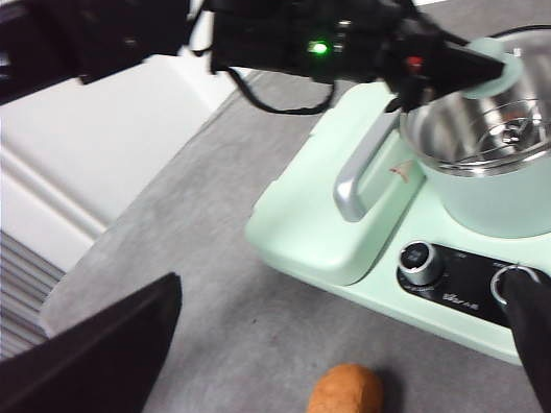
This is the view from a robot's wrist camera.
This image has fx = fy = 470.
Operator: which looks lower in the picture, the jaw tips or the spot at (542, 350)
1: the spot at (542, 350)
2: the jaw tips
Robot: 1
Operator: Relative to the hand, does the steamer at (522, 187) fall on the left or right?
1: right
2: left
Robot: 1
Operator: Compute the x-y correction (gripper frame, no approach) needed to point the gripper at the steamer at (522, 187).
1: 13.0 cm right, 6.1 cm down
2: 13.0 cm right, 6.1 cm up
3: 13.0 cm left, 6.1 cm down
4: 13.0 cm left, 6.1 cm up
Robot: 1
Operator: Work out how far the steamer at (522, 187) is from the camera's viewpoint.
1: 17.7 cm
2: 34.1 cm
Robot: 2
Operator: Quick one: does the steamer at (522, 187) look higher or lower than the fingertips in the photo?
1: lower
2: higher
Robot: 2
